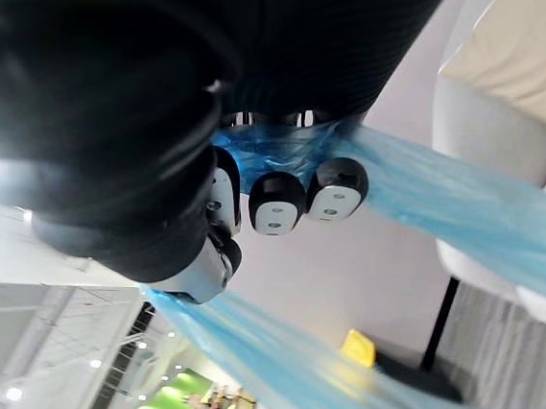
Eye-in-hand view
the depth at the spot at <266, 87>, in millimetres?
Roughly 72 millimetres from the viewpoint.
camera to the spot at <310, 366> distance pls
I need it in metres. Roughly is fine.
Roughly 0.12 metres from the viewpoint.
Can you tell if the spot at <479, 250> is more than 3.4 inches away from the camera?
yes
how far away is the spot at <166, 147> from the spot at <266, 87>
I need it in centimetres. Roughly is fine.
Approximately 3 centimetres.
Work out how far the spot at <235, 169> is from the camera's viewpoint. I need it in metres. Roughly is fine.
0.09 metres.
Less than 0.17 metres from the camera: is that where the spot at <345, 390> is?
yes
